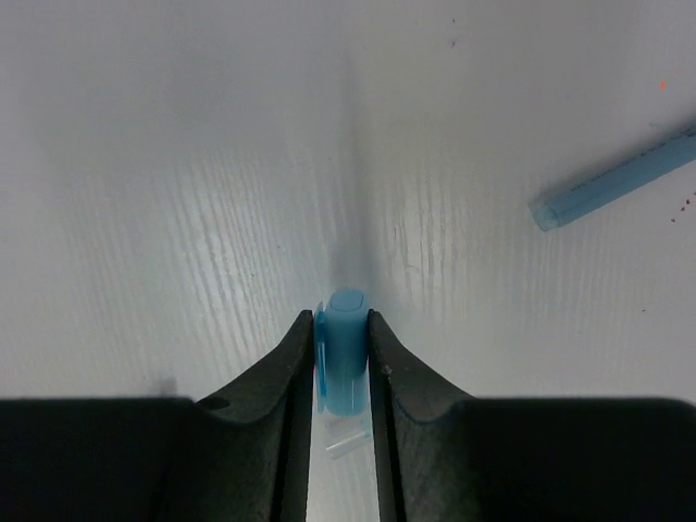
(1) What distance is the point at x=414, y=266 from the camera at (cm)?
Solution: Depth: 17.4cm.
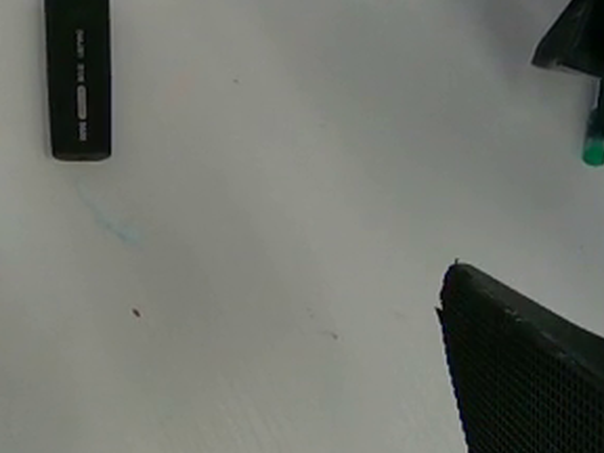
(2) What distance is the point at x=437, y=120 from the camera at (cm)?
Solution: Depth: 39.3cm.
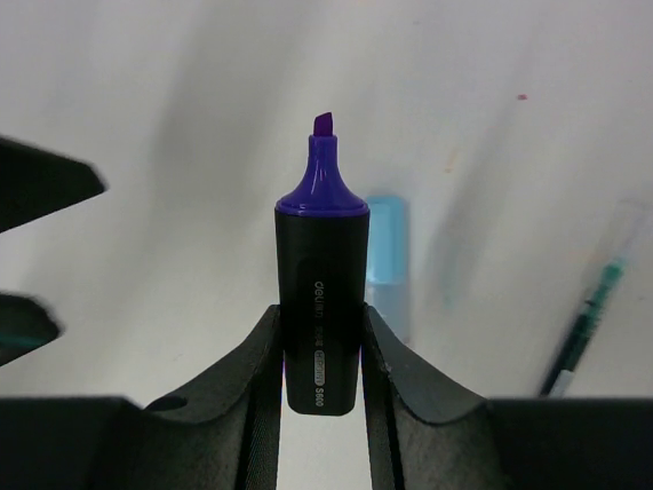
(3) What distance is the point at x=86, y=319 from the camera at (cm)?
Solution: Depth: 30.5cm.
